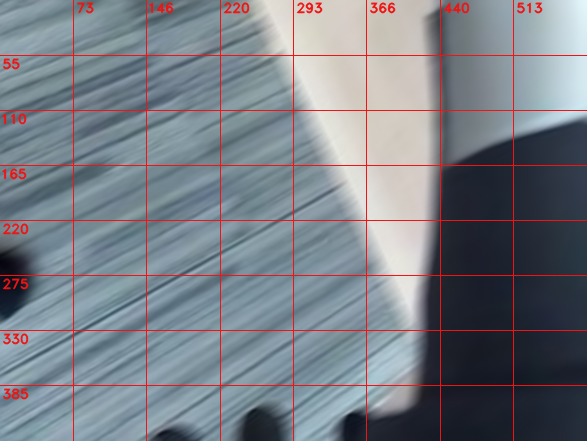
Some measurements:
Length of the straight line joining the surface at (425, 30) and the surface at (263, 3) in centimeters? 16.8 centimetres
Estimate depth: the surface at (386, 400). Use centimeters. 70.3 centimetres
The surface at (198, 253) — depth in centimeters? 63.5 centimetres
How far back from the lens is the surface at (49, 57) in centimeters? 59.8 centimetres
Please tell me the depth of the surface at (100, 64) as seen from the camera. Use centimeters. 61.4 centimetres
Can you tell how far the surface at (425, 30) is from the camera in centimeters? 66.4 centimetres
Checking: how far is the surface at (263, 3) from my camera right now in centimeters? 65.7 centimetres
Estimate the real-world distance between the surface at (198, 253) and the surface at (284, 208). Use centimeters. 10.2 centimetres
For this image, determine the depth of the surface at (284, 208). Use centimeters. 67.2 centimetres
